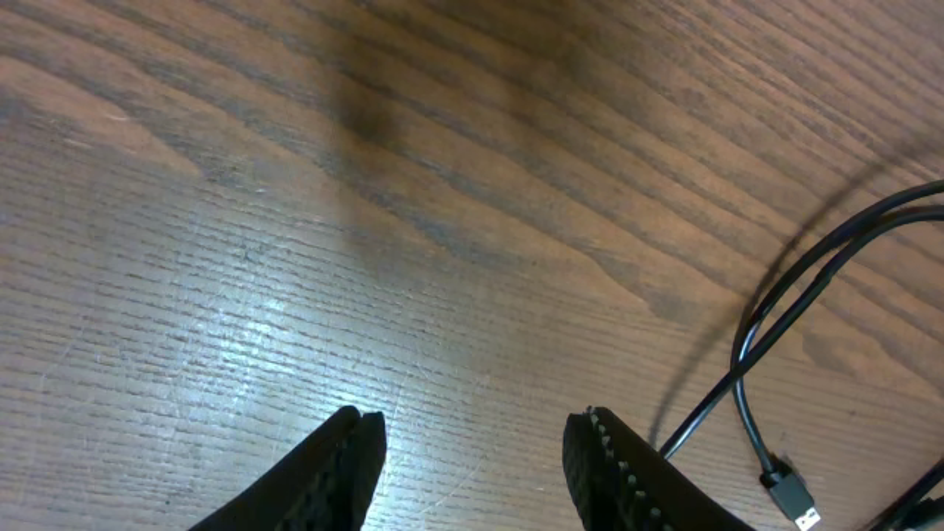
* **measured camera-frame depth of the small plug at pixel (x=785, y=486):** 22.5 centimeters
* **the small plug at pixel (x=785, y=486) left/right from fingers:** right 14.8 centimeters
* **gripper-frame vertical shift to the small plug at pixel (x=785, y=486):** down 12.0 centimeters
